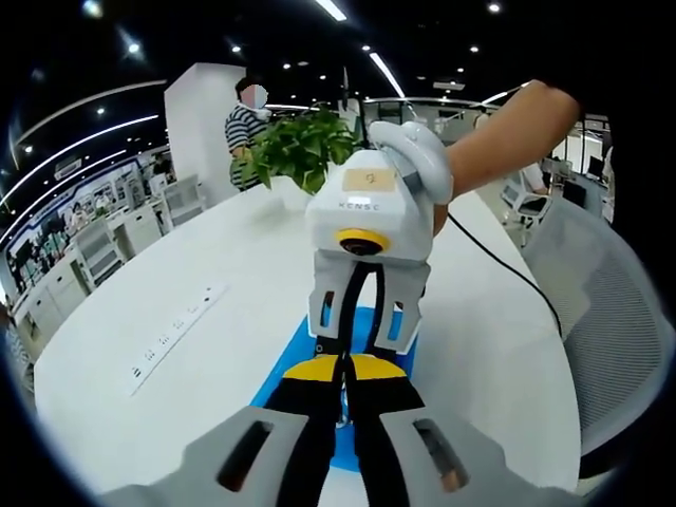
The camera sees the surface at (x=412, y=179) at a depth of 0.11 m.
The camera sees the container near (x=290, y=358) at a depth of 0.20 m.
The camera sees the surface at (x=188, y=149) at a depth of 2.42 m.
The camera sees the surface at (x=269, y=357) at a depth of 0.25 m.
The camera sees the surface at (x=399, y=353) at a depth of 0.14 m.
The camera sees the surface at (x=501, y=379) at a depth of 0.18 m.
